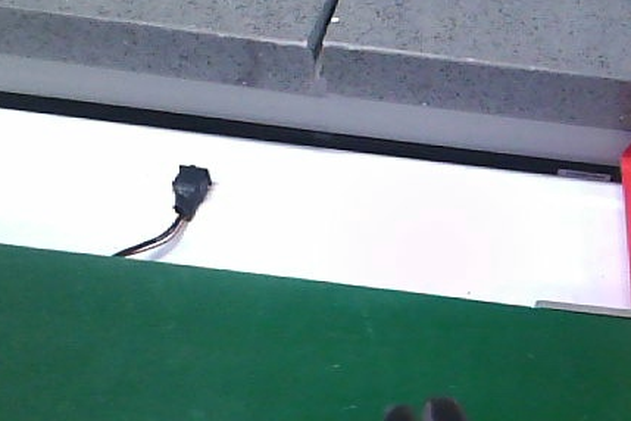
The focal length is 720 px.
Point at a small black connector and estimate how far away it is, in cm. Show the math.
Position in the image: (191, 183)
Edges: (178, 214), (199, 167)
Size in the image = √((199 − 178)² + (214 − 167)²) = 51 px
Actual size ≈ 3.7 cm
Depth = focal length × actual size ÷ size in the image = 720 × 3.7 ÷ 51 = 52.2 cm
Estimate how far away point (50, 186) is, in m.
0.50
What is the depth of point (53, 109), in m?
0.55
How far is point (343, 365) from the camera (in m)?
0.34
